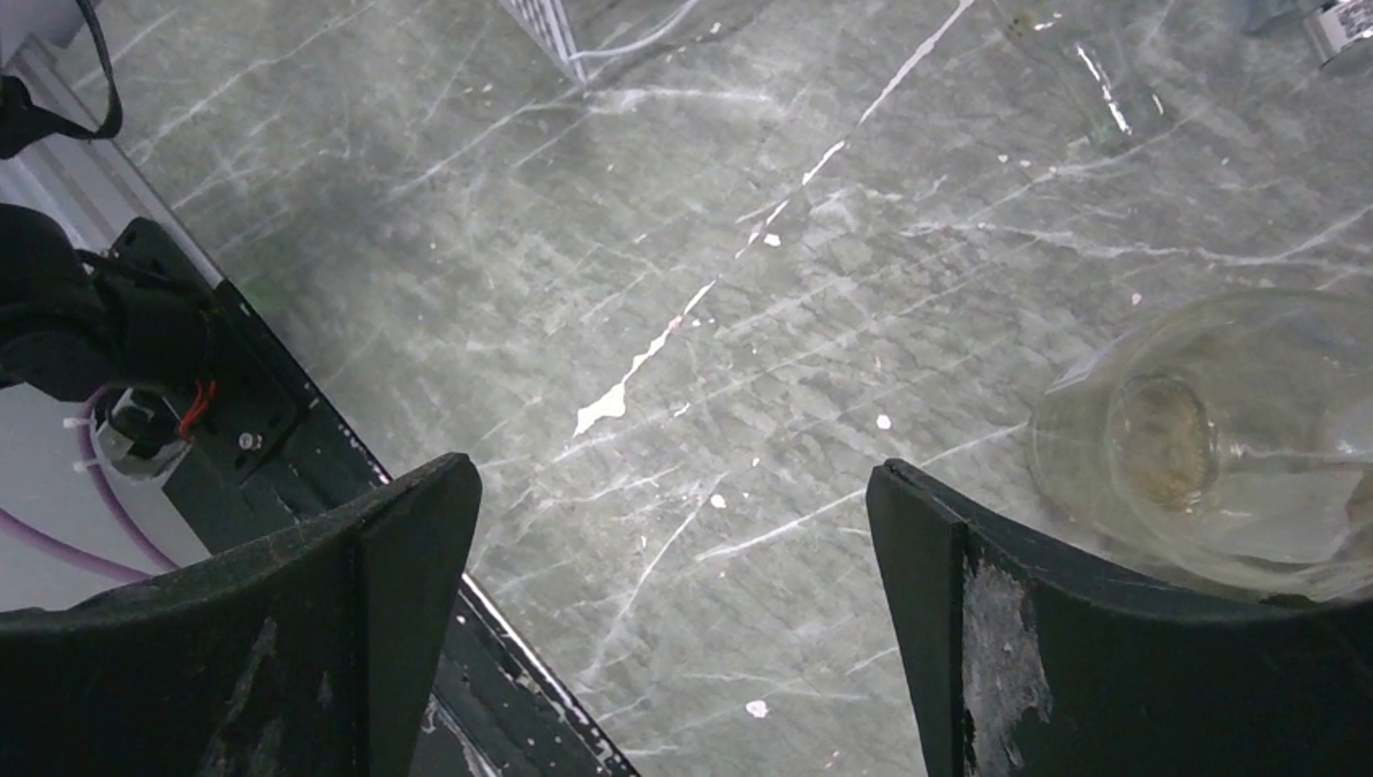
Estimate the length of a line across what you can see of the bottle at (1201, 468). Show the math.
Real size ~ 12.6 cm
Edge pixels: (1201, 301), (1201, 577)
Size in the image = 577 - 301 = 276 px
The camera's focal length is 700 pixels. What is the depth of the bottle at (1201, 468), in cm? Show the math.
Distance = focal length * real size / size in the image = 700 * 12.6 / 276 = 32.0 cm
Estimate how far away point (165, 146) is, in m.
0.493
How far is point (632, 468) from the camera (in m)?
0.386
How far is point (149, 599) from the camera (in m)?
0.073
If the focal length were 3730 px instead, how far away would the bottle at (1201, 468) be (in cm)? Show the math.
Distance = focal length * real size / size in the image = 3730 * 12.6 / 276 = 170.3 cm
